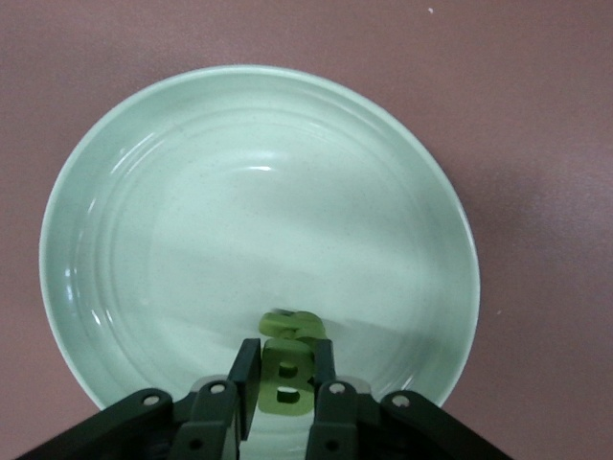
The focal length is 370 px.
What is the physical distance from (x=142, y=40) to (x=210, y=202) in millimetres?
80

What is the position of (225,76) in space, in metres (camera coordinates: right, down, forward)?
(-0.033, -0.062, 0.145)

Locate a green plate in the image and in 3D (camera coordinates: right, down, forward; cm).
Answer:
(115, 192), at (-9.3, -2.0, 17.6)

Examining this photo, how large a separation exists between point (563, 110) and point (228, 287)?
0.176m

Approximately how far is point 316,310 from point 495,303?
0.090 m

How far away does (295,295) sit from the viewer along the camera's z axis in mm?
189

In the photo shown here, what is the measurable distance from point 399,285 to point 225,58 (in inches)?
5.28

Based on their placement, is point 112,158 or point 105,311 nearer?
point 112,158

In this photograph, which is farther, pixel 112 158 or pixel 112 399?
pixel 112 399

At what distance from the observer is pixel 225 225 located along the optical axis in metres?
0.183

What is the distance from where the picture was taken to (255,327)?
7.66 inches

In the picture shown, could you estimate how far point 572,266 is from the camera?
177mm

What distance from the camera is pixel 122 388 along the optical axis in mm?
195

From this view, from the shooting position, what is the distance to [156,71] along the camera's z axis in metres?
0.173

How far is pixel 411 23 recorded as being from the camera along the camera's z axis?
0.521 feet

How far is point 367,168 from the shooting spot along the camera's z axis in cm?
16.8

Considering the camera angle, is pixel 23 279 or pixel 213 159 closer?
pixel 213 159

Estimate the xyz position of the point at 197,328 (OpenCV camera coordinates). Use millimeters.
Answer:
(-60, 50, 198)
